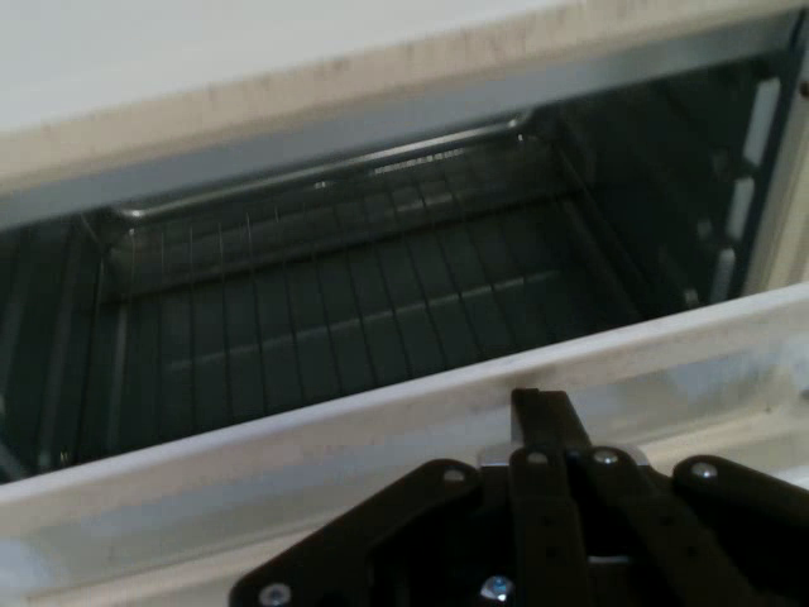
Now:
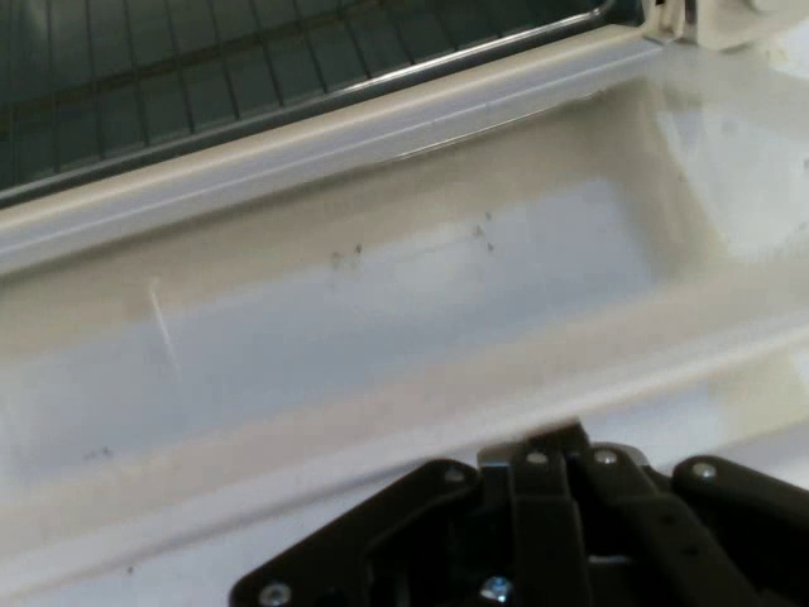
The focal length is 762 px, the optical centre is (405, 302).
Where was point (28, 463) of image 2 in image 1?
out of view
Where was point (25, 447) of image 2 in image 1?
out of view
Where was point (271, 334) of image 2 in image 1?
out of view
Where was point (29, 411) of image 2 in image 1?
out of view
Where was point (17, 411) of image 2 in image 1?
out of view
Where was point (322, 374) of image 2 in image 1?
out of view
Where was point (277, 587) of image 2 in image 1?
on the gripper
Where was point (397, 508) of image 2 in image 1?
on the gripper
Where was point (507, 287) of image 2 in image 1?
out of view
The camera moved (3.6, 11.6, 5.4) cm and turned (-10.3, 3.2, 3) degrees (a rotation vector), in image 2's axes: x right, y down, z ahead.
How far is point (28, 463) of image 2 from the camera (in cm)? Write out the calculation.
Same point in image 1: out of view, so can't triangulate
Estimated depth ≈ 31.6 cm
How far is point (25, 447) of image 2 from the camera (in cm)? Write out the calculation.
Same point in image 1: out of view, so can't triangulate
Estimated depth ≈ 31.9 cm
